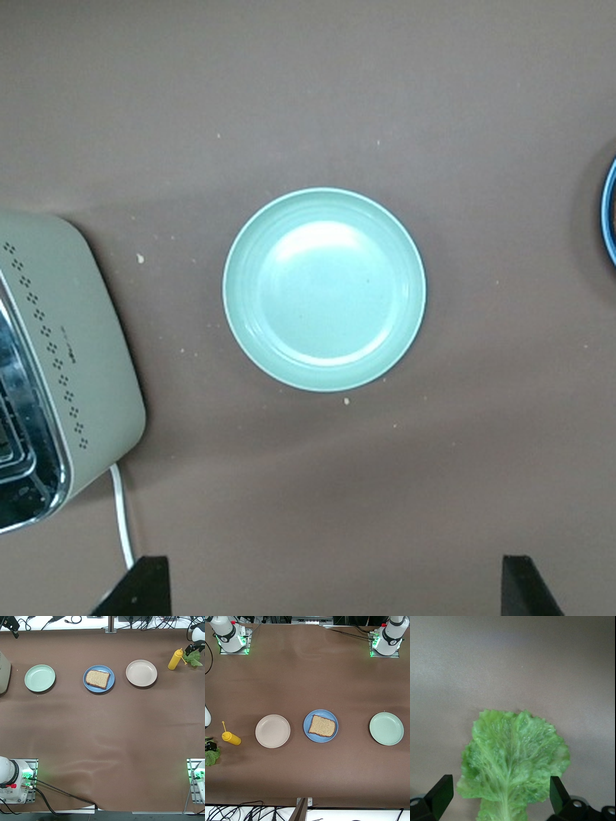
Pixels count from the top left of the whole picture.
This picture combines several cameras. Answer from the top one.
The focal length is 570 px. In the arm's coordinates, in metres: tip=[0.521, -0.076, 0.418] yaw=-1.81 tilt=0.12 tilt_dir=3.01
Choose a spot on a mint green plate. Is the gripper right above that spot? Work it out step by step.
Mint green plate: pixel (324, 289)
Where the gripper would land: (357, 333)
Error right in the picture: about -0.032 m
Error up in the picture: about 0.044 m
Picture right, in the arm's axes = (cos(yaw), sin(yaw)) = (cos(-1.81), sin(-1.81)) = (-0.237, -0.972)
Picture up, in the arm's axes = (-sin(yaw), cos(yaw)) = (0.972, -0.237)
Move = error right * picture right + error up * picture up = -0.032 * (-0.237, -0.972) + 0.044 * (0.972, -0.237) = (0.050, 0.021) m
Target = tip + move = (0.521, -0.076) + (0.050, 0.021) = (0.571, -0.055) m
Length of the move = sqrt(0.050^2 + 0.021^2) = 0.054 m
Lined up (within 0.02 m)? 0.054 >= 0.02, so no
